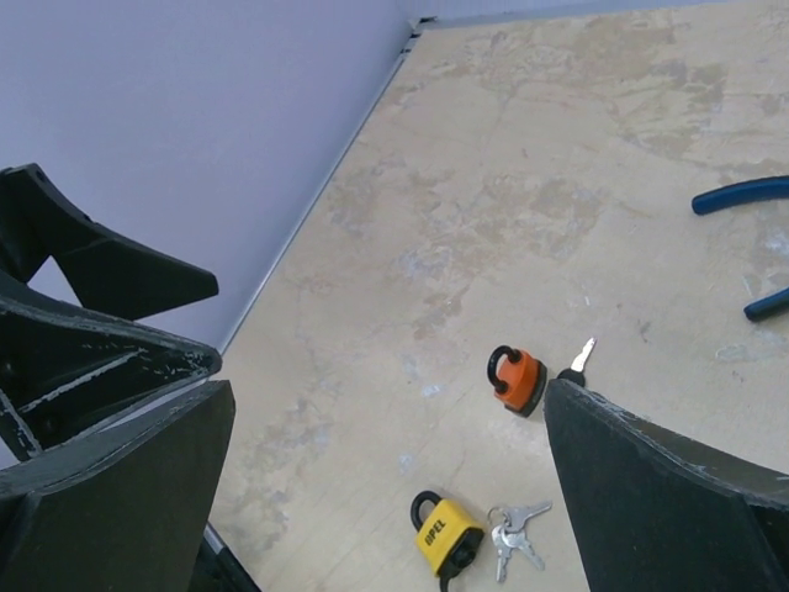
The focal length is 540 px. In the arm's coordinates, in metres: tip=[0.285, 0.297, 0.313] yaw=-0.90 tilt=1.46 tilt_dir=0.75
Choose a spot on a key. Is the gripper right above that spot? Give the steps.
Key: pixel (514, 539)
Where the gripper would land: (648, 558)
Gap right in the image ~ -0.089 m
Gap up in the image ~ 0.022 m
Image right, in the arm's axes = (cos(yaw), sin(yaw)) = (cos(-0.90), sin(-0.90)) = (0.622, -0.783)
Image up, in the arm's axes = (-sin(yaw), cos(yaw)) = (0.783, 0.622)
Move = gap right * image right + gap up * image up = -0.089 * (0.622, -0.783) + 0.022 * (0.783, 0.622) = (-0.038, 0.083) m
New position = tip + move = (0.285, 0.297) + (-0.038, 0.083) = (0.247, 0.380) m
Distance to move = sqrt((-0.038)**2 + 0.083**2) = 0.091 m
Lined up (within 0.02 m)? 0.091 >= 0.02, so no
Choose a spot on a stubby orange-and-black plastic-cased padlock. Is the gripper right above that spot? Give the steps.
Stubby orange-and-black plastic-cased padlock: pixel (518, 376)
Where the gripper would land: (648, 558)
Gap right in the image ~ -0.052 m
Gap up in the image ~ 0.128 m
Image right, in the arm's axes = (cos(yaw), sin(yaw)) = (cos(-0.90), sin(-0.90)) = (0.622, -0.783)
Image up, in the arm's axes = (-sin(yaw), cos(yaw)) = (0.783, 0.622)
Move = gap right * image right + gap up * image up = -0.052 * (0.622, -0.783) + 0.128 * (0.783, 0.622) = (0.068, 0.120) m
New position = tip + move = (0.285, 0.297) + (0.068, 0.120) = (0.353, 0.417) m
Distance to move = sqrt(0.068**2 + 0.120**2) = 0.138 m
Lined up (within 0.02 m)? 0.138 >= 0.02, so no
